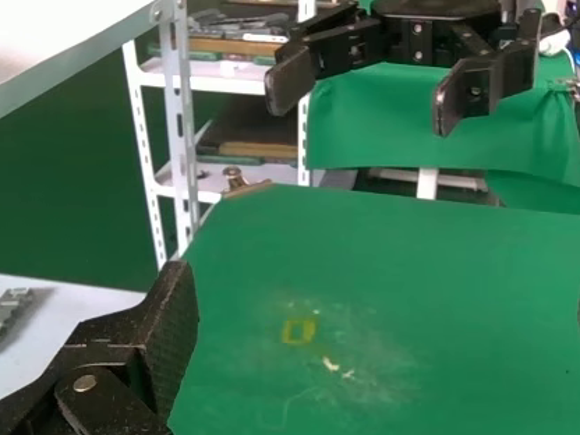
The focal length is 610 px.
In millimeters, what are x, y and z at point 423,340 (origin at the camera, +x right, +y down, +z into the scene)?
(117, 108, 521)

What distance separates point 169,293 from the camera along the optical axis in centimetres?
14.0

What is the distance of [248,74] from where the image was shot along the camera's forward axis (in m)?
1.230

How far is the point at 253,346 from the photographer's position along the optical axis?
1.682 ft

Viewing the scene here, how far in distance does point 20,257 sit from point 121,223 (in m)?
0.285

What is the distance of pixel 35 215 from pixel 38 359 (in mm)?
1369

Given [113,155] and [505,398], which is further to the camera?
[113,155]

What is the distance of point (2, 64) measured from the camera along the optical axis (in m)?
0.399

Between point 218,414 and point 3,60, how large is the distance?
28.3 cm

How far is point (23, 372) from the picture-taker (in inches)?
23.49

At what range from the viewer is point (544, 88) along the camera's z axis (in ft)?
3.316

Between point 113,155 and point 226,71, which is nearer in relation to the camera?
point 226,71

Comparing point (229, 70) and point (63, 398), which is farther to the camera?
point (229, 70)

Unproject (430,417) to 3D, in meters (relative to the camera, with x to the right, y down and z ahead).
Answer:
(0.108, 0.154, 0.453)

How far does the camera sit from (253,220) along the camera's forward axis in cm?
66.5

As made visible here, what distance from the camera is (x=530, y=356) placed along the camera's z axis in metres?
0.504

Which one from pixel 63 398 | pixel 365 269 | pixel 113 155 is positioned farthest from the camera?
pixel 113 155

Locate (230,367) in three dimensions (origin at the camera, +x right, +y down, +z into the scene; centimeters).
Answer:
(-4.7, 12.2, 49.3)

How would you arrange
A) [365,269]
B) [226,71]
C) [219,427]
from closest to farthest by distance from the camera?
[219,427]
[365,269]
[226,71]

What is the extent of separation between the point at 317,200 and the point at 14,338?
349mm

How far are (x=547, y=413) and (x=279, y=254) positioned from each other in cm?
29.1

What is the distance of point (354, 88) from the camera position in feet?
3.520

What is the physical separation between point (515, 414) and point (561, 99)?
2.338 feet
